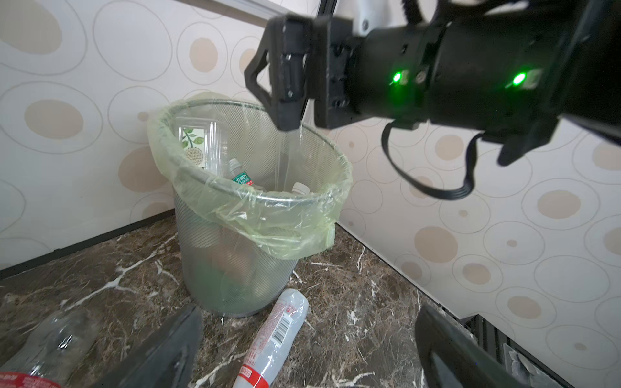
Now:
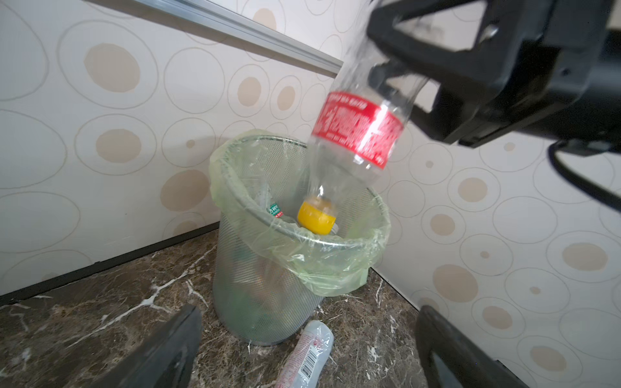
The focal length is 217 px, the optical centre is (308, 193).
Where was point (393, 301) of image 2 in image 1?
[374, 266]
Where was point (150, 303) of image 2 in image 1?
[115, 285]
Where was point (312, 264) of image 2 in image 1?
[258, 222]
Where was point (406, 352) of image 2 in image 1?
[386, 313]
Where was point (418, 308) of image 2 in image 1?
[401, 274]
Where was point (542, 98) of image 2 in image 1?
moved
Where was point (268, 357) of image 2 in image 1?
[243, 328]
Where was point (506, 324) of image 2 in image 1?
[485, 279]
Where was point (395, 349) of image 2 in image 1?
[375, 311]
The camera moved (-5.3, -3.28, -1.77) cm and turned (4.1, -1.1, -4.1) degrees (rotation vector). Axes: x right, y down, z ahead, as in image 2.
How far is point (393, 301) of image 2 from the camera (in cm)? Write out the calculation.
Match in image 1: (374, 266)
Lens distortion: small, but non-square pixels can throw off triangulation
Estimated depth ~ 59.3 cm
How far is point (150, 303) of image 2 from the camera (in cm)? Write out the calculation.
Match in image 1: (115, 285)
Lens distortion: small, but non-square pixels can throw off triangulation
Estimated depth ~ 38.3 cm
